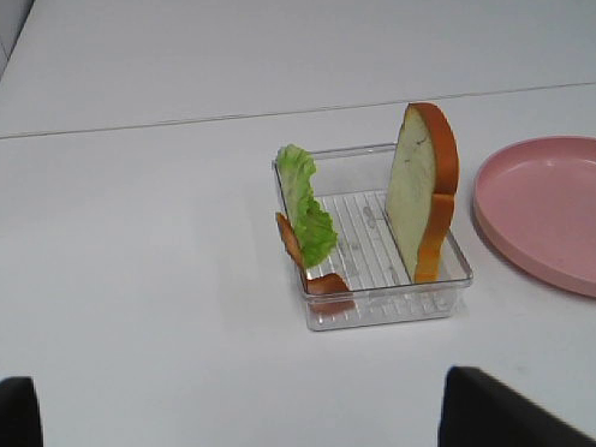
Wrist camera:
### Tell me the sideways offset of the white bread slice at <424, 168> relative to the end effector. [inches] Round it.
6 in right

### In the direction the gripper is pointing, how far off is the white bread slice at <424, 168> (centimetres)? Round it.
approx. 35 cm

